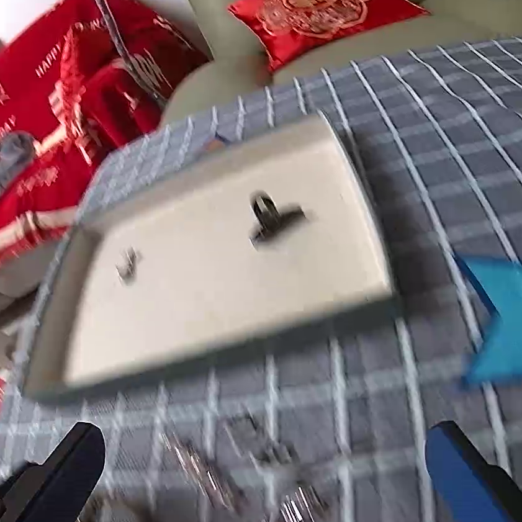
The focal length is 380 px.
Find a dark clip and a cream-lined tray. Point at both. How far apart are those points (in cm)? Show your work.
Dark clip: pixel (272, 220), depth ≈ 27.2 cm
Cream-lined tray: pixel (206, 293), depth ≈ 27.8 cm
Gap across the image ≈ 7.2 cm
Depth gap = 27.8 − 27.2 = 0.6 cm
Distance = √(gap across the image² + depth gap²) = √(7.2² + 0.6²) = 7.2 cm
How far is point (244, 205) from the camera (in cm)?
31.8
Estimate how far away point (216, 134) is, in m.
0.43
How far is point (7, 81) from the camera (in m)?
1.15
